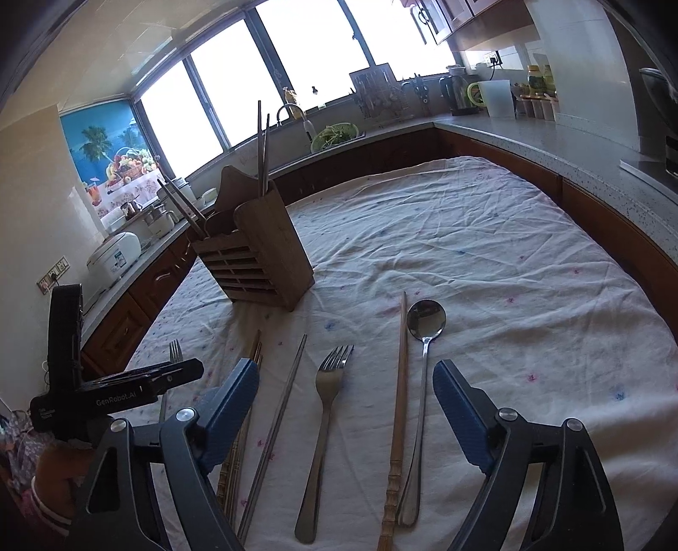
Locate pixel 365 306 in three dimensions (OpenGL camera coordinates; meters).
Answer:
(0.022, -0.017, -0.271)

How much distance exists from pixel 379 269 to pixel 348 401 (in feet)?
0.55

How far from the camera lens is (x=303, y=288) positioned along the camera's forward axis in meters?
0.33

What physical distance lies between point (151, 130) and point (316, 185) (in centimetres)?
194.4

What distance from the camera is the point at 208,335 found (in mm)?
340

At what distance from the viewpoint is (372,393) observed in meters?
0.19

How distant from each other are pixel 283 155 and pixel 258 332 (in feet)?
5.63

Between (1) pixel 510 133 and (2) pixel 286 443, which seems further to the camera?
(1) pixel 510 133

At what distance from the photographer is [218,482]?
0.517ft

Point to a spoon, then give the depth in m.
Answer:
(425, 339), 0.209 m

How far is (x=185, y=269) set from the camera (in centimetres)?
123.3

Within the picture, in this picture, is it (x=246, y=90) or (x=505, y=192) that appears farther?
(x=246, y=90)

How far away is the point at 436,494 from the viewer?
0.11 m

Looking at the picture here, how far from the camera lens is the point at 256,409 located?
214 mm

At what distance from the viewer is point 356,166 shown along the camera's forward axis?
46.99 inches

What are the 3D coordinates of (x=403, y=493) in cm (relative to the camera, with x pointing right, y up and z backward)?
(3.6, -12.4, -12.2)

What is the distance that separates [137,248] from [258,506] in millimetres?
1552
